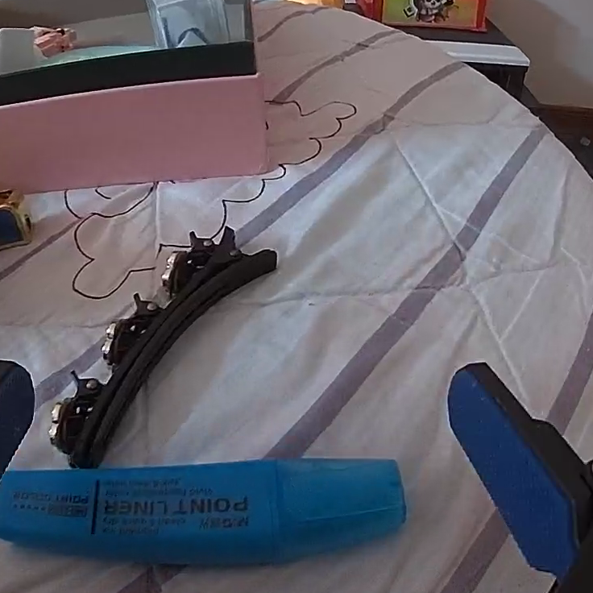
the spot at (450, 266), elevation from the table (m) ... 0.00
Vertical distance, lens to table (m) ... 0.13
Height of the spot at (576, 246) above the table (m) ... 0.00
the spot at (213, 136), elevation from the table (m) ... 0.02
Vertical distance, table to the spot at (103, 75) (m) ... 0.05
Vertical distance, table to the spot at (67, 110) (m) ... 0.04
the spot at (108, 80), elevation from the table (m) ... 0.05
